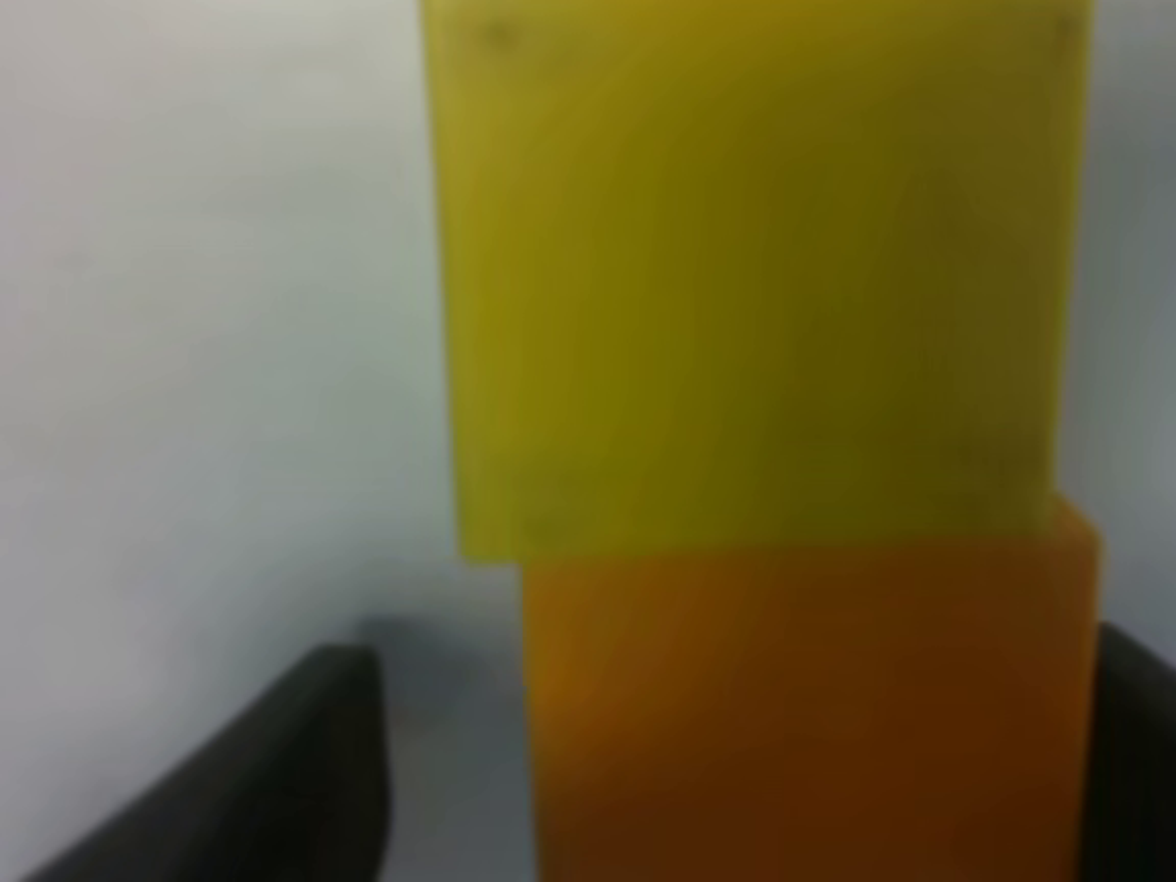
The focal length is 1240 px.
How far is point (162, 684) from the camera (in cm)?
12.1
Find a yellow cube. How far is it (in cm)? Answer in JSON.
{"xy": [756, 227], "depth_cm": 7.9}
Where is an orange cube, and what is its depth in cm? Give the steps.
Position in the image: (807, 709)
Endpoints: (527, 691), (1091, 691)
Size in the image = 1091 - 527 = 564 px
Physical size ≈ 4.2 cm
Distance from the camera = focal length · physical size / size in the image = 1240 · 4.2 / 564 = 9.2 cm
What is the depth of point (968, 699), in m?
0.09
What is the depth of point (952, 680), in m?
0.09
